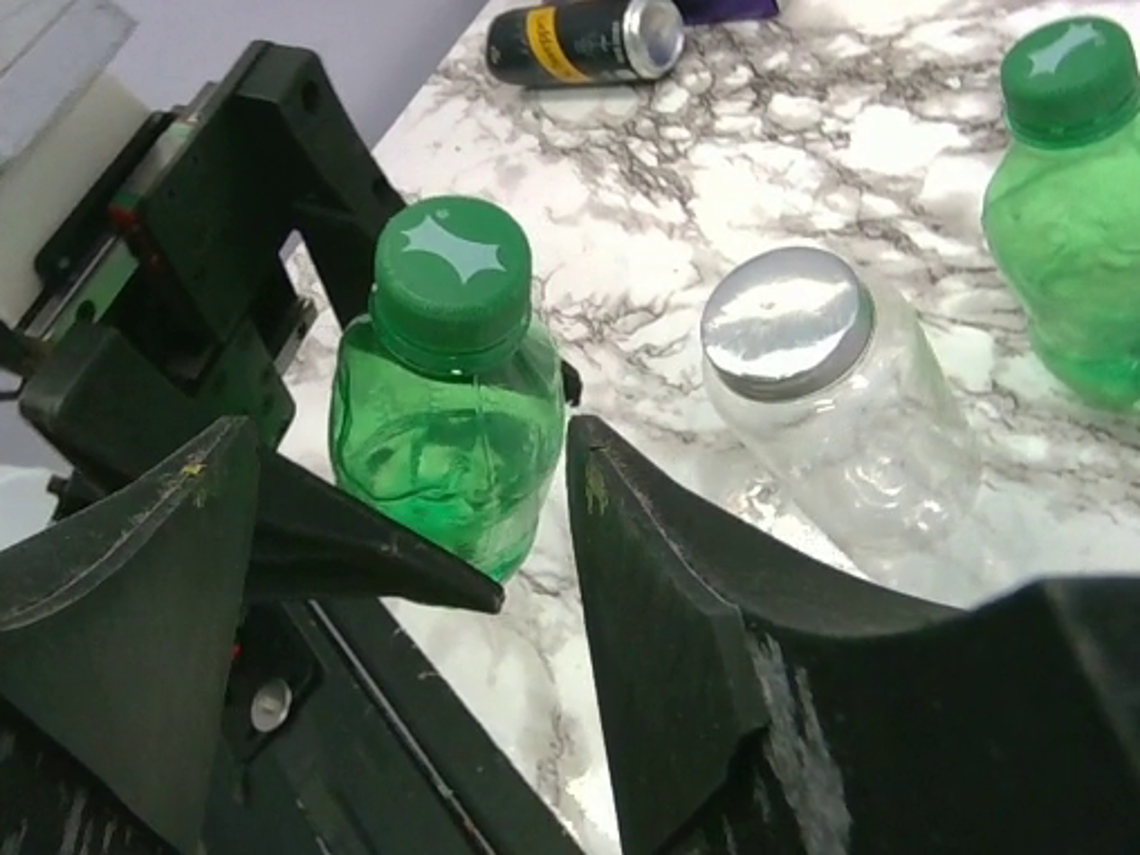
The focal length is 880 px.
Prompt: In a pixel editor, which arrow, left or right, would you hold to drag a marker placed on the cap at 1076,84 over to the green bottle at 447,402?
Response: left

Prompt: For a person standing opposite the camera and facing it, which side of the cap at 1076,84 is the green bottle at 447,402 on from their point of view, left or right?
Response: right

